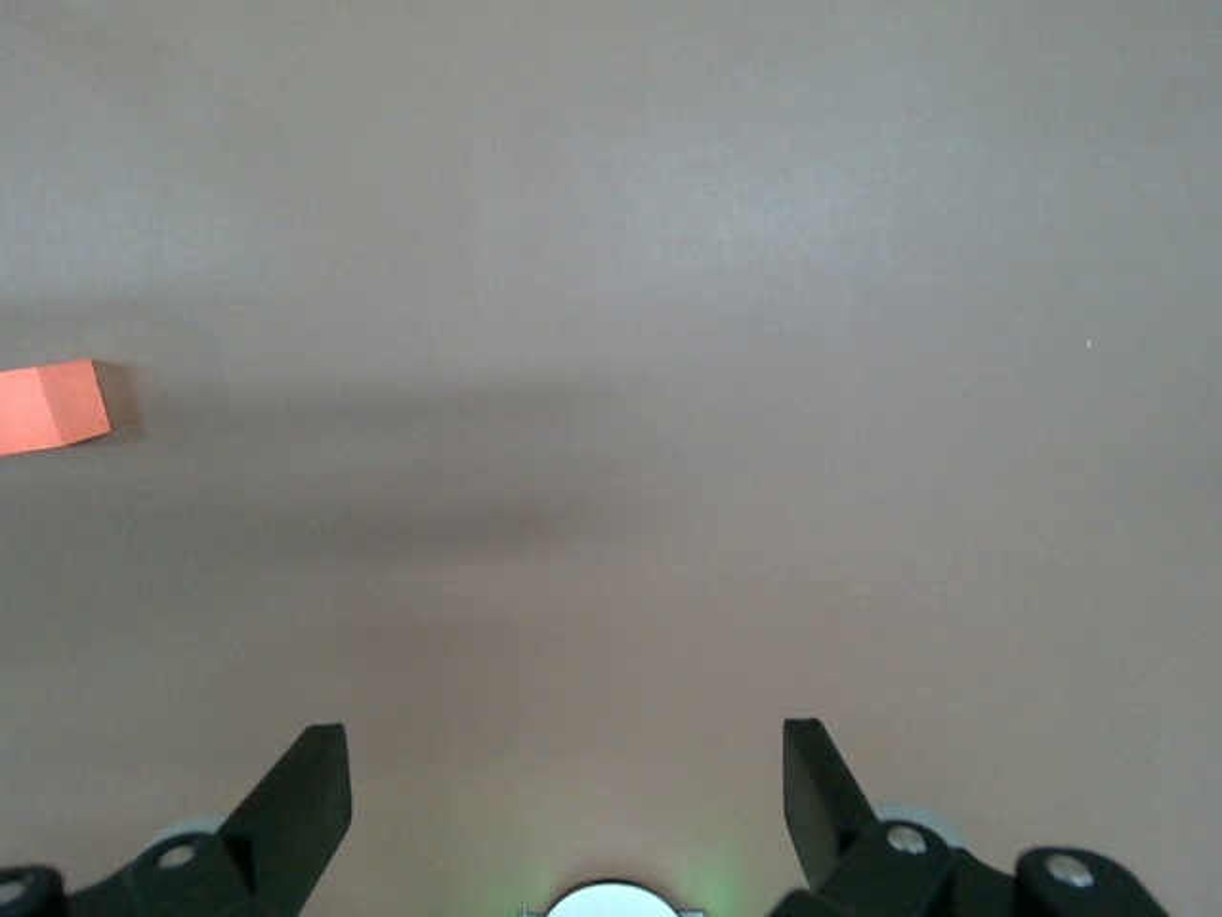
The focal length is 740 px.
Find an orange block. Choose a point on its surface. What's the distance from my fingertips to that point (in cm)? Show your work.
Where the fingertips would meet: at (567, 730), depth ≈ 16.4 cm
Orange block: at (52, 405), depth ≈ 56.7 cm
Forward = object depth - fingertip depth = 56.7 - 16.4 = 40.3 cm
Right of the fingertips ≈ -42.6 cm
Down from the fingertips ≈ -10.3 cm
Total distance = √(forward² + right² + down²) = √(40.3² + (-42.6)² + (-10.3)²) = 59.5 cm
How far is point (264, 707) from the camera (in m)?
0.698
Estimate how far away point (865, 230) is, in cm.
58.8
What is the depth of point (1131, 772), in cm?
69.4
